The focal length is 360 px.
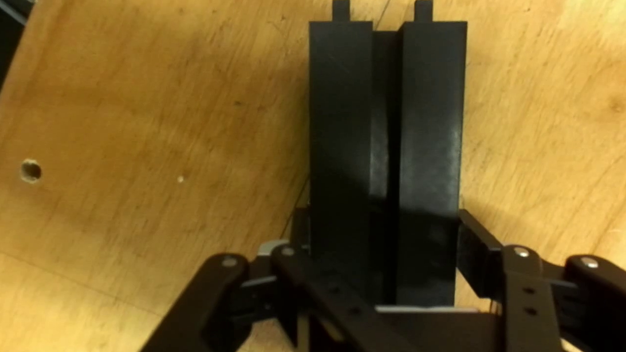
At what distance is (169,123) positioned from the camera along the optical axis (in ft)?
0.55

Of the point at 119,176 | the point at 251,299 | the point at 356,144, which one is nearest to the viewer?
the point at 251,299

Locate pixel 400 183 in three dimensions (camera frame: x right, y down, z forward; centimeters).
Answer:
(3.7, 0.3, 15.3)

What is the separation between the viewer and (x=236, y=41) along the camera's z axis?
6.54 inches

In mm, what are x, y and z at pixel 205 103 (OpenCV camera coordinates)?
(-50, -34, 168)

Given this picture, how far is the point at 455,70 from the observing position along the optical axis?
0.15m

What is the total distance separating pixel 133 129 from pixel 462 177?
157 mm

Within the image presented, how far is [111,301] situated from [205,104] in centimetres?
10.5

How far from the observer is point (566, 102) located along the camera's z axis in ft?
0.57

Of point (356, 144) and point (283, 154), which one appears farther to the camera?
point (283, 154)

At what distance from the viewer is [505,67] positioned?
6.72 inches

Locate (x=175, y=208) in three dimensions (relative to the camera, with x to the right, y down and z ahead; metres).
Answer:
(-0.065, 0.015, 0.171)

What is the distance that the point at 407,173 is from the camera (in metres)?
0.15

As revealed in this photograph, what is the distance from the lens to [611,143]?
0.17 meters

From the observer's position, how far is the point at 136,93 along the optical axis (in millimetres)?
166

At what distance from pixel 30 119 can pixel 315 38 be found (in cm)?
13.5

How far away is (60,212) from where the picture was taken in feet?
0.56

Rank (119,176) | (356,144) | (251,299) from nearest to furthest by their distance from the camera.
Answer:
1. (251,299)
2. (356,144)
3. (119,176)

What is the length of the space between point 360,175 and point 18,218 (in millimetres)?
159

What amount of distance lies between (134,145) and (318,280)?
4.65 inches

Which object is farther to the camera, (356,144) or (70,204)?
(70,204)

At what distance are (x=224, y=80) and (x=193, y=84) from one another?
0.047ft

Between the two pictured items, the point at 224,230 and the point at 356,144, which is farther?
the point at 224,230
